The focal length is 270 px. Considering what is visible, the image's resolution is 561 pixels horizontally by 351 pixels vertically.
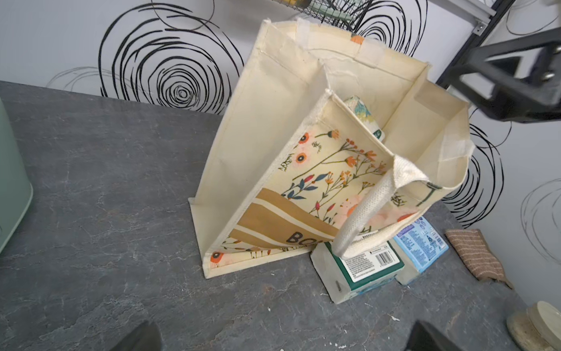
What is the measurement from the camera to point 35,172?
406mm

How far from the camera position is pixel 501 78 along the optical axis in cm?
24.3

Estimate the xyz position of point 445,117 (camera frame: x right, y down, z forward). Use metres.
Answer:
(0.253, -0.082, 0.407)

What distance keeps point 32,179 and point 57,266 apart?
0.482 ft

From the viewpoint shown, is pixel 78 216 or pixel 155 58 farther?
pixel 155 58

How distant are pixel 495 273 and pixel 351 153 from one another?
23.25 inches

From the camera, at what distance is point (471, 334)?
0.49m

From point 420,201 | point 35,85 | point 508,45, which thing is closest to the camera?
point 508,45

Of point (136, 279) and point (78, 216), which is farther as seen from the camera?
point (78, 216)

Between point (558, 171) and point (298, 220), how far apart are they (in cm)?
67.8

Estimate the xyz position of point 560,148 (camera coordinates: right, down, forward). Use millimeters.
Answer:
(656, -59, 614)

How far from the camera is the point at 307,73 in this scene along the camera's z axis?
0.25m

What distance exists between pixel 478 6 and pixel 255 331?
877 millimetres

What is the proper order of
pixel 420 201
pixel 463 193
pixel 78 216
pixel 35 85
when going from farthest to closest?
pixel 463 193 → pixel 35 85 → pixel 78 216 → pixel 420 201

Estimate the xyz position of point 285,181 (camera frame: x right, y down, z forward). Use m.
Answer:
(0.006, 0.007, 0.308)

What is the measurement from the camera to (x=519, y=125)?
689 millimetres

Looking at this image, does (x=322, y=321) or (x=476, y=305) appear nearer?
(x=322, y=321)

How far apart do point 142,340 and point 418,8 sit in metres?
0.84

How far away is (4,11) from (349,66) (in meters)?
0.60

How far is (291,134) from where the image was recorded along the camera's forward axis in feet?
0.84

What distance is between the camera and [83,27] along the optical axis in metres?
0.52

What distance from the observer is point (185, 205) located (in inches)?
18.14

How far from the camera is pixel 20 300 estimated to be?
0.30m
